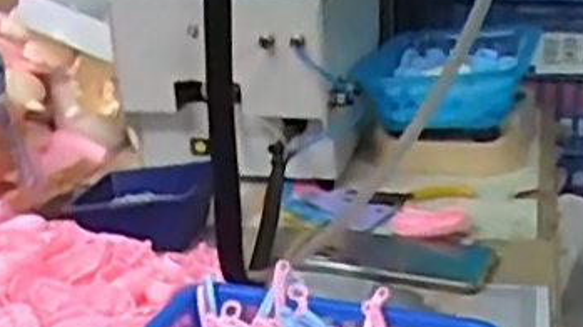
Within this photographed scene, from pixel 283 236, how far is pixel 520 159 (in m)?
0.260

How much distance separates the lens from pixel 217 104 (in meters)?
0.594

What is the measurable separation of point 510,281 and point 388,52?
16.52 inches

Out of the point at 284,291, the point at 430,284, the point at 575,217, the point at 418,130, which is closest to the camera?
the point at 284,291

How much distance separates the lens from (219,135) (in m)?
0.606

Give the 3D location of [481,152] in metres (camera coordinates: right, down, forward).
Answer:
(0.187, -0.011, 0.927)

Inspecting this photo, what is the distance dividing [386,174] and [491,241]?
0.206 metres

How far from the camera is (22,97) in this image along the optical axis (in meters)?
1.039

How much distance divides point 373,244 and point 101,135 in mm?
354

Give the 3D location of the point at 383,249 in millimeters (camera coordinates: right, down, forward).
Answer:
(80, 75, 818)

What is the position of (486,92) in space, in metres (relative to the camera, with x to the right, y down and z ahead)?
(0.189, -0.069, 0.914)

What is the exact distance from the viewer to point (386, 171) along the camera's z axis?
99.1 centimetres

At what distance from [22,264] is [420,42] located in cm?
54.8

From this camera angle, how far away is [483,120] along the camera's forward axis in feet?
3.093

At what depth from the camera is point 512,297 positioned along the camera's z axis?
0.710 meters

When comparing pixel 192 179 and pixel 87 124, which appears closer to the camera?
pixel 192 179

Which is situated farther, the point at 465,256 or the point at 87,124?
the point at 87,124

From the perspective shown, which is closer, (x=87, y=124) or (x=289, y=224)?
(x=289, y=224)

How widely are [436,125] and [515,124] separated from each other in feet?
0.311

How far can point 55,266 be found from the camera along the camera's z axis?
698 mm

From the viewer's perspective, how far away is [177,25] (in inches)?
33.16

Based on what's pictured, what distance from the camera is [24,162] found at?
88.4 centimetres

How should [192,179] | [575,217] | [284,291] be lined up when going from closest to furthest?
[284,291]
[192,179]
[575,217]
